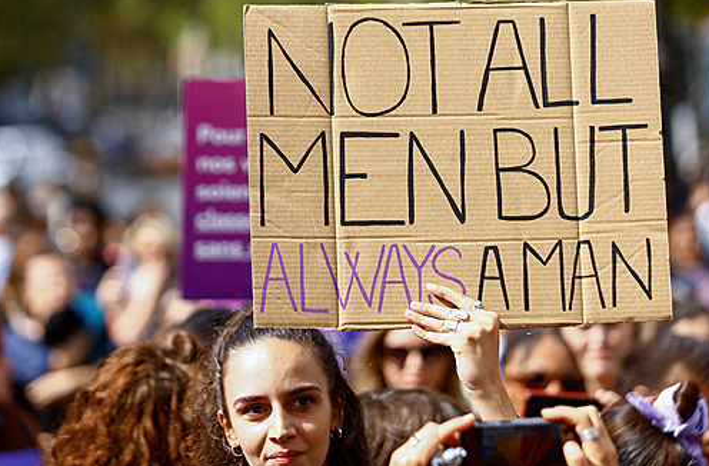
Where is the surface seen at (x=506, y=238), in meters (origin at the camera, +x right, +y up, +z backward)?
(0.36, -0.01, -3.05)

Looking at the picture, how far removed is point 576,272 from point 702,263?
258 inches

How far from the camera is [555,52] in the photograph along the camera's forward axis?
3.09 m

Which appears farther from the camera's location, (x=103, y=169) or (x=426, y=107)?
(x=103, y=169)

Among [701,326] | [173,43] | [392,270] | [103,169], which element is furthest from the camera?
[173,43]

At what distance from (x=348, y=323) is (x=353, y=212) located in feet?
0.87

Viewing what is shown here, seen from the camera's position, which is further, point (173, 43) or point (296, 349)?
point (173, 43)

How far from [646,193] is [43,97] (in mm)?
54111

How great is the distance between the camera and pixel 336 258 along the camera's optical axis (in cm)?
304

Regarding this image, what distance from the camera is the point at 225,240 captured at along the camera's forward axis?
18.4ft

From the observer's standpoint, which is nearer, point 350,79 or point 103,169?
point 350,79

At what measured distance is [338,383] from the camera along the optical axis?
3.14m

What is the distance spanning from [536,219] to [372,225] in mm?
394

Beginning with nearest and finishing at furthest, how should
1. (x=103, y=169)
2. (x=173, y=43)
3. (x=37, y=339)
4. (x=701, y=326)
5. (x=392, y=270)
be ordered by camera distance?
(x=392, y=270) → (x=701, y=326) → (x=37, y=339) → (x=103, y=169) → (x=173, y=43)

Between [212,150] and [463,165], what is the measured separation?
2.76 meters

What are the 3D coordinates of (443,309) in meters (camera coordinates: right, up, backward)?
(0.21, -0.18, -2.94)

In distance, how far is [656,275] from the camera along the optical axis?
3.02 m

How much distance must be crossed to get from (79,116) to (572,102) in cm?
4345

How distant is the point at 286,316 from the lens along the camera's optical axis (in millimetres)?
2972

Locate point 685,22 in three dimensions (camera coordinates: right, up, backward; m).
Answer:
(6.48, 4.13, -25.05)

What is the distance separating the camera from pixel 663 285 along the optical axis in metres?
3.03

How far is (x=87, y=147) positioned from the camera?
19475 mm

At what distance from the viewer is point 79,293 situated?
7.60 m
